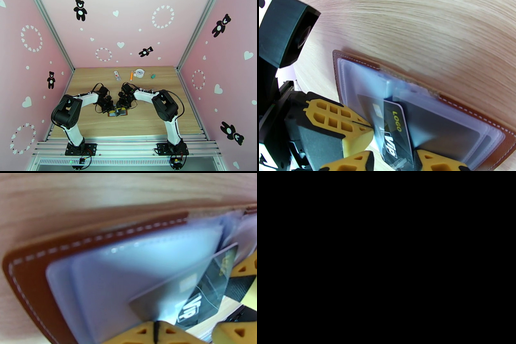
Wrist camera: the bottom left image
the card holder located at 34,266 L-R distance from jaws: 34 mm to the left
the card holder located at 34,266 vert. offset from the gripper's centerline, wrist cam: 61 mm up
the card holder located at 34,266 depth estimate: 38 mm
